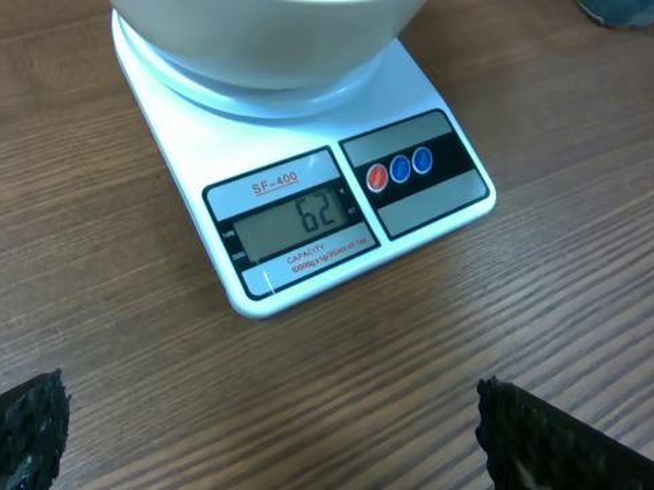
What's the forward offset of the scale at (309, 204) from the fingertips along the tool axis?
123 millimetres.
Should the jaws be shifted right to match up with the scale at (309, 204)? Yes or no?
Yes
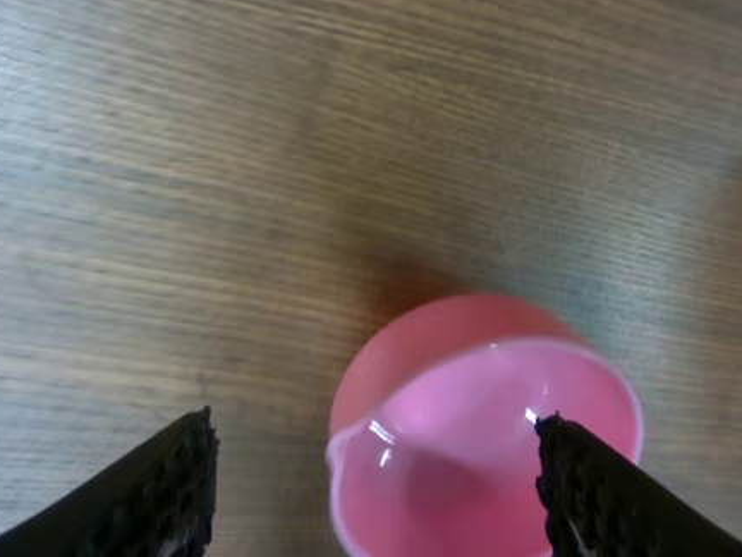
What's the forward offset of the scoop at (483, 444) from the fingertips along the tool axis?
44 millimetres.
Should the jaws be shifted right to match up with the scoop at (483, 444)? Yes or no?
Yes
